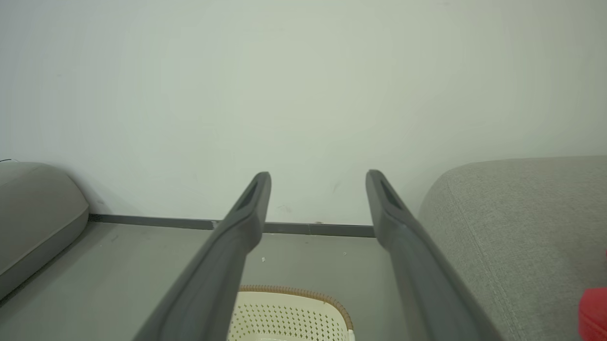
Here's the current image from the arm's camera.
In this photo, of pixel (485,208) and pixel (464,150), the more distant one is pixel (464,150).
In this image, the depth of pixel (407,98) is roughly 48.8 cm.
Pixel (407,98) lies at a distance from pixel (464,150) of about 17.6 cm.
Weighing pixel (428,161) against pixel (528,319) for camera distance, the nearer is pixel (528,319).
Pixel (553,260) appears at a camera distance of 21.3 cm.
The z-distance from the camera to pixel (227,124) is 61.0 cm.
Between pixel (428,161) and pixel (553,260), the distance is 35.2 cm.
